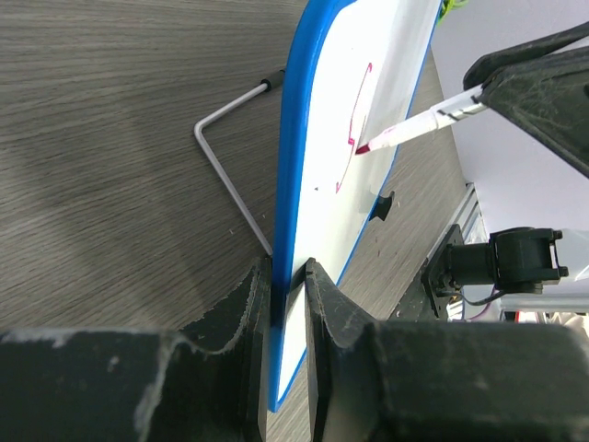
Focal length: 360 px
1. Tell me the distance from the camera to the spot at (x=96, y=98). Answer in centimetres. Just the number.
18.7
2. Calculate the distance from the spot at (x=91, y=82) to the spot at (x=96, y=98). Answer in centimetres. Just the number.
0.9
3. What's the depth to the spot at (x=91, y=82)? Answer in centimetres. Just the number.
18.6
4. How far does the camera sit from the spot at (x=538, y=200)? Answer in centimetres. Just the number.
72.4
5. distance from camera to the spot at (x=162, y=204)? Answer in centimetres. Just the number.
20.8
